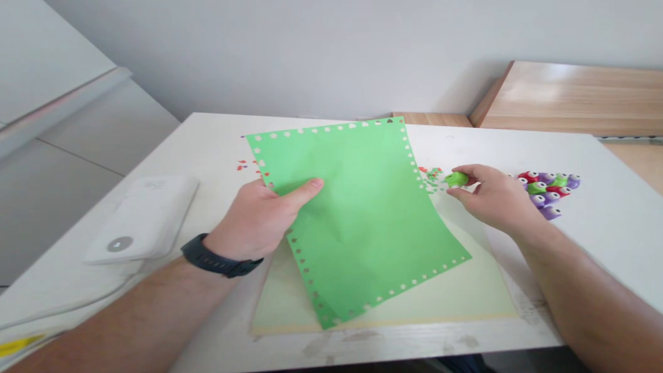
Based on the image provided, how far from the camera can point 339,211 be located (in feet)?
0.884

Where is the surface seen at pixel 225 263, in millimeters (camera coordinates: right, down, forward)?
(-88, 88, 205)

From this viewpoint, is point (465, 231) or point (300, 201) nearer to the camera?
point (300, 201)

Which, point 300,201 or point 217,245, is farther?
point 300,201

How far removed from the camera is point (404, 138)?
10.86 inches

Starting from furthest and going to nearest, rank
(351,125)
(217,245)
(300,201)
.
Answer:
(351,125) > (300,201) > (217,245)

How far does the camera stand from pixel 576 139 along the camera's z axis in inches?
13.16

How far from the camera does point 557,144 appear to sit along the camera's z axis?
34.4 centimetres

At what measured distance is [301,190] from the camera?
0.796ft

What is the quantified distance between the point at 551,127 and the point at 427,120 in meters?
0.625

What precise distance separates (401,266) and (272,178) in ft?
0.698

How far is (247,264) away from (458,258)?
252mm

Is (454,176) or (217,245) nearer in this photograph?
(217,245)

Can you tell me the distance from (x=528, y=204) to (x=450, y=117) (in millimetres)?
941

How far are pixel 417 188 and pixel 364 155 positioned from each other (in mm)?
107

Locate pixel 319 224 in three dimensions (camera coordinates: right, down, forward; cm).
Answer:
(-1.3, 6.4, 26.7)

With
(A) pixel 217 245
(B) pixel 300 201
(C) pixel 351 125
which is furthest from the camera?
(C) pixel 351 125

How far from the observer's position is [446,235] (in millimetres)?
262

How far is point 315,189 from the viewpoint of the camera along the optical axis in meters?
0.249

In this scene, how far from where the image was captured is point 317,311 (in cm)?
23.5

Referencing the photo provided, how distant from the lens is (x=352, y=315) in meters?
0.227

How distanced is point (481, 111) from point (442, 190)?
0.813m

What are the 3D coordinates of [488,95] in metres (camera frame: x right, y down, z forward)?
(0.681, -0.538, 0.704)
